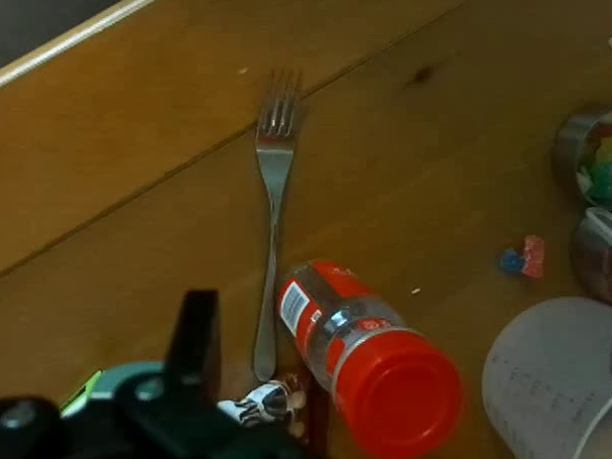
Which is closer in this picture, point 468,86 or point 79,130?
point 79,130

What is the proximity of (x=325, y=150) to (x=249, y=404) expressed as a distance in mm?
155

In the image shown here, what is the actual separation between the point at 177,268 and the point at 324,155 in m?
0.107

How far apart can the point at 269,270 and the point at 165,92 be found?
12.0 cm

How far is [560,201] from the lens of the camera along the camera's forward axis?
473 millimetres

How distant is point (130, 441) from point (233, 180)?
317 mm

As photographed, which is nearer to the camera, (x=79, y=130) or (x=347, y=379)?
(x=347, y=379)

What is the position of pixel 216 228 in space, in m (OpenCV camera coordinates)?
(-0.052, -0.001, 0.424)

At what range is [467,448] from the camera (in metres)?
0.511

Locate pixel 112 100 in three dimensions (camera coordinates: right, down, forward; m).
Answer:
(-0.103, -0.069, 0.389)

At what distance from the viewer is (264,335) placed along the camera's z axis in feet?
1.476

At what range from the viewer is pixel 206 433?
0.100 meters

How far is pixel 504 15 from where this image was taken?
0.435 m

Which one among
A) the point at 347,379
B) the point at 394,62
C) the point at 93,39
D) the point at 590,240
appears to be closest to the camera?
the point at 347,379

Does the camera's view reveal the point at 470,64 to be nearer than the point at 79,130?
No

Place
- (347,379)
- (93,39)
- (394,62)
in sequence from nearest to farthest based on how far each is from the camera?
1. (347,379)
2. (93,39)
3. (394,62)

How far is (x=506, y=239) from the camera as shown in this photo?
470mm

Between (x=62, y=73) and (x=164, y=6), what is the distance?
0.064 m

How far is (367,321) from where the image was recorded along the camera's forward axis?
36.2cm

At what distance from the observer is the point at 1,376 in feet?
1.351

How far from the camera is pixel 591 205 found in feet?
1.544

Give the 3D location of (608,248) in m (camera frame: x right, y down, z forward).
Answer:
(0.188, 0.012, 0.466)

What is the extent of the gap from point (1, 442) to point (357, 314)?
0.278 meters
